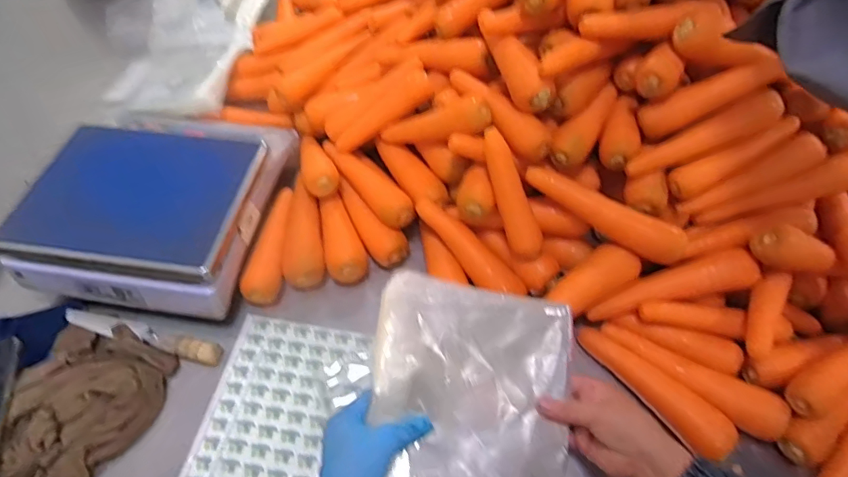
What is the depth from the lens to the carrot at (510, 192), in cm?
61.7
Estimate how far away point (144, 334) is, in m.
0.603
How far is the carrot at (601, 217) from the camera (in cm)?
60.7
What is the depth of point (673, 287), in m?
0.599
